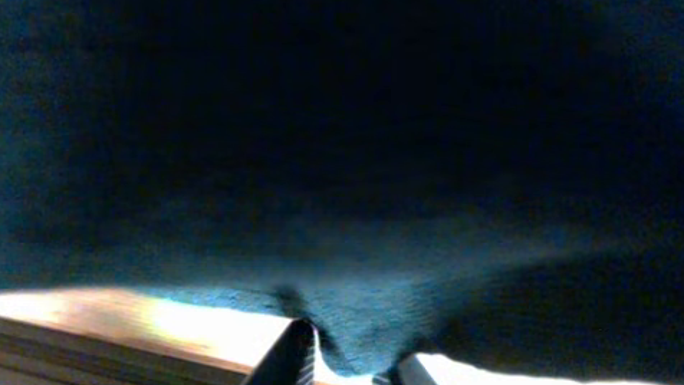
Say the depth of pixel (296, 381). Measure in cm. 7.4 cm
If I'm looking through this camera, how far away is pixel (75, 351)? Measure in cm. 19.7 cm
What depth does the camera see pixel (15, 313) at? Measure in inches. 8.0 in
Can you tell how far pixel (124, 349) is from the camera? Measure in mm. 193 mm
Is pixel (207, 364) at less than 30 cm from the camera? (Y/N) Y
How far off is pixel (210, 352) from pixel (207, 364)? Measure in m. 0.011 m
